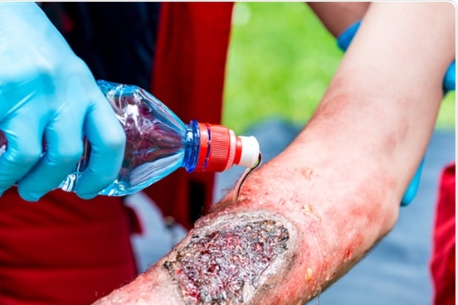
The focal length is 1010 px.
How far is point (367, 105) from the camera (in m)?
0.706
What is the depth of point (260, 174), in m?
0.684
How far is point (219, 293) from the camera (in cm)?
59.7
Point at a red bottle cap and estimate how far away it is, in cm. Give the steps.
Position in the image: (224, 148)
Edge pixels: (200, 146), (259, 152)
Size in pixels = sqrt((259 - 200)**2 + (152 - 146)**2) = 59 px
Physical size ~ 3.6 cm
Distance = focal length * physical size / size in pixels = 1010 * 3.6 / 59 = 61.6 cm
